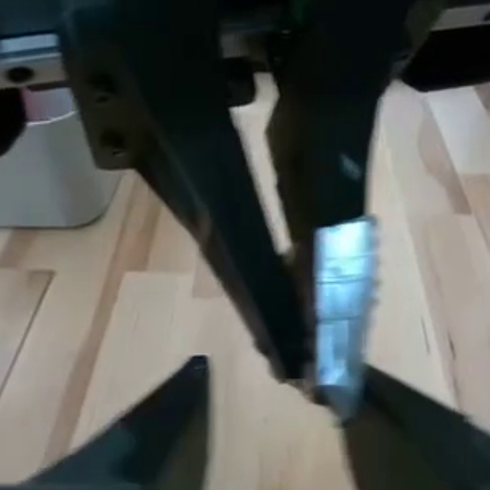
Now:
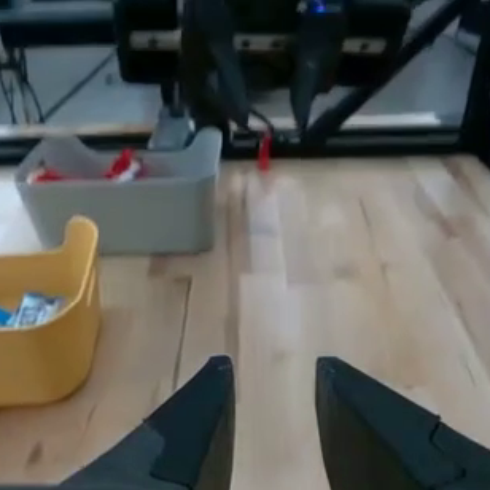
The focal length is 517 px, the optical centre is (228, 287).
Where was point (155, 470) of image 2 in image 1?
on the gripper
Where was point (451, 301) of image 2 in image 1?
[439, 337]
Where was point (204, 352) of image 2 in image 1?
[23, 418]
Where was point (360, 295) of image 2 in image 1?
hidden
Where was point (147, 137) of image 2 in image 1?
hidden
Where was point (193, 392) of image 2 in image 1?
on the gripper
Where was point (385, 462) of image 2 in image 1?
on the gripper
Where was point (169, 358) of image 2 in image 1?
out of view
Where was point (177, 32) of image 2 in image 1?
out of view
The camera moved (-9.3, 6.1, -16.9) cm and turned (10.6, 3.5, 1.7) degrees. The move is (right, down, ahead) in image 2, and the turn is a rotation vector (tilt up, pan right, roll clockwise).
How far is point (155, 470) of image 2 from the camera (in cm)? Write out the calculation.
In image 1: it moves with the camera, so can't triangulate
Depth ~ 6.1 cm
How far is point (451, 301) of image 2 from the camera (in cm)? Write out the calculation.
In image 1: (439, 337)
Lens distortion: small
Without the rotation = (439, 337) rotated by (-10.6, -3.5, -1.7) degrees = (412, 428)
Parallax in y = 428 - 301 = 127 px
Pixels from centre = 428 - 287 = 141 px
Depth = (focal length * move down - pixels from centre * move ahead) / parallax = (517 * 6.1 - 141 * (-16.9)) / 127 = (3153.7 - (-2382.9)) / 127 = 5536.6 / 127 = 43.6 cm
